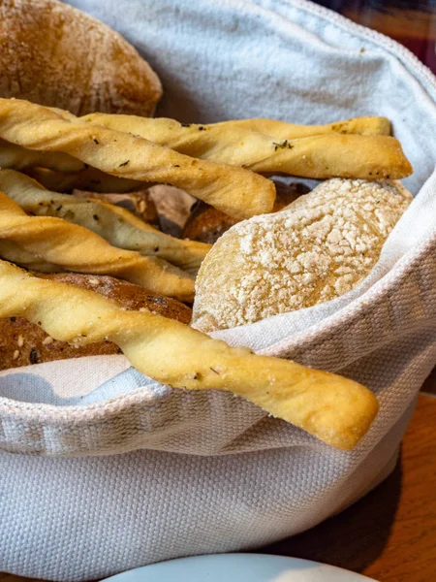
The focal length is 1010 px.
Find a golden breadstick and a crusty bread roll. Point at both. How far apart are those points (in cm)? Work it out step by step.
Golden breadstick: pixel (270, 148), depth ≈ 40.5 cm
Crusty bread roll: pixel (297, 252), depth ≈ 37.7 cm
Difference in the image plane ≈ 4.4 cm
Depth difference = 40.5 - 37.7 = 2.8 cm
Straight-line distance = sqrt(difference in the image plane^2 + depth difference^2) = sqrt(4.4^2 + 2.8^2) = 5.2 cm
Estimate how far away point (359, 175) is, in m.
0.408
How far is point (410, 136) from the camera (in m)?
0.431
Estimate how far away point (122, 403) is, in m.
0.317
